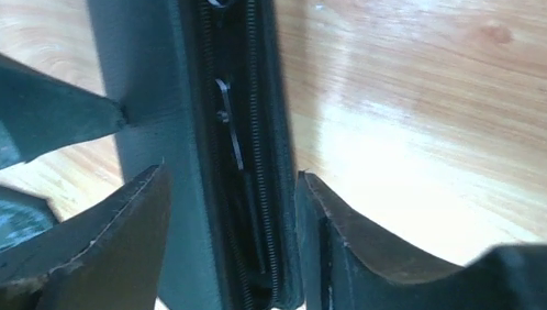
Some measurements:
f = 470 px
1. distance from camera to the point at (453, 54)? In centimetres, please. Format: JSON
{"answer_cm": 15.7}
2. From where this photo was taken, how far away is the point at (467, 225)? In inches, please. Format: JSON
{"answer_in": 7.0}
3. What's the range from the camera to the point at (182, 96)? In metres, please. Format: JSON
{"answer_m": 0.183}
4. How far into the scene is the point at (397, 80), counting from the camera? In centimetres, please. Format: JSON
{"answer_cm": 17.2}
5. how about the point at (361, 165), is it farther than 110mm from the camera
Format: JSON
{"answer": true}
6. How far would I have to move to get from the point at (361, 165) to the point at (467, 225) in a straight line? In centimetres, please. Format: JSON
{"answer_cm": 4.4}
